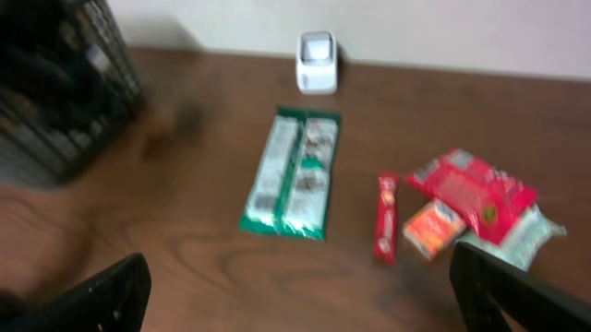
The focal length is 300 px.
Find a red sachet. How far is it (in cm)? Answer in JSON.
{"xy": [489, 197], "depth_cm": 42.2}
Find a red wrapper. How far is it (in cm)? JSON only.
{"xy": [384, 247], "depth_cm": 43.9}
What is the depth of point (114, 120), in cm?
67.8
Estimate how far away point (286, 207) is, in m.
0.499
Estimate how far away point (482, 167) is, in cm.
45.0
